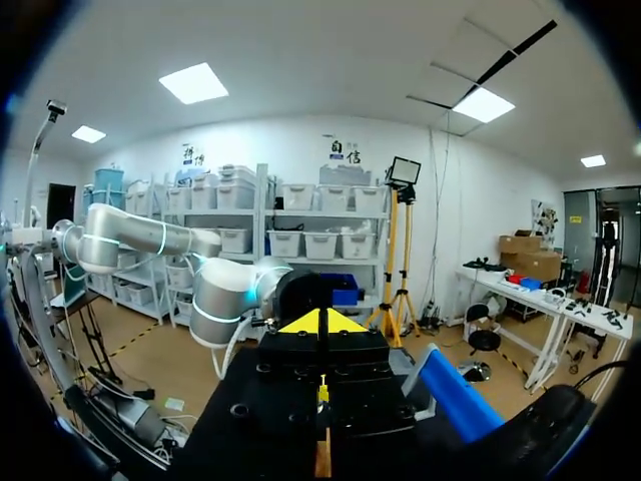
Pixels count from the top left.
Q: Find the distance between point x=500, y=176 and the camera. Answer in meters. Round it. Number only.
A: 2.4
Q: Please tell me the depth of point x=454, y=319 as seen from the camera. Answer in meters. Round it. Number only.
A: 2.3
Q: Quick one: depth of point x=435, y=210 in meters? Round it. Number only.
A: 2.4
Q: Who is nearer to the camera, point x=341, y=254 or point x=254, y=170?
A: point x=341, y=254
